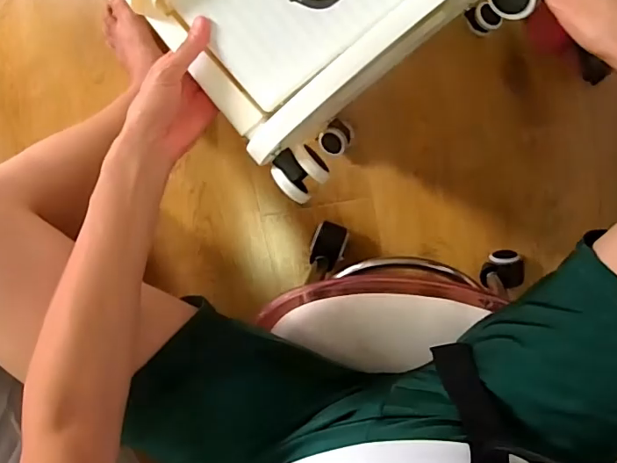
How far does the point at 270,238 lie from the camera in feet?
2.678

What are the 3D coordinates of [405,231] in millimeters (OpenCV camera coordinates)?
(139, 1, 769)

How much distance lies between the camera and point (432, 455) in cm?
35.3

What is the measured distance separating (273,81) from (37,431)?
1.056 ft

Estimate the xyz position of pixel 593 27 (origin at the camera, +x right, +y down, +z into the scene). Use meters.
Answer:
(0.182, -0.132, 0.295)

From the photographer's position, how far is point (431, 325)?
0.515 meters

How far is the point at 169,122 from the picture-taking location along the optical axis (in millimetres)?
437

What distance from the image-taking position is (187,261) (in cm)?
85.9

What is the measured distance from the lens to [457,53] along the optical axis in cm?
68.6

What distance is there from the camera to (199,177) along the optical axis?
824 millimetres

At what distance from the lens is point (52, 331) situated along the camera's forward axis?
1.186ft

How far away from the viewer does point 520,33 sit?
0.656 m

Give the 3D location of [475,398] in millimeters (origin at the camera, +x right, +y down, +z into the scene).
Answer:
(132, 136, 404)
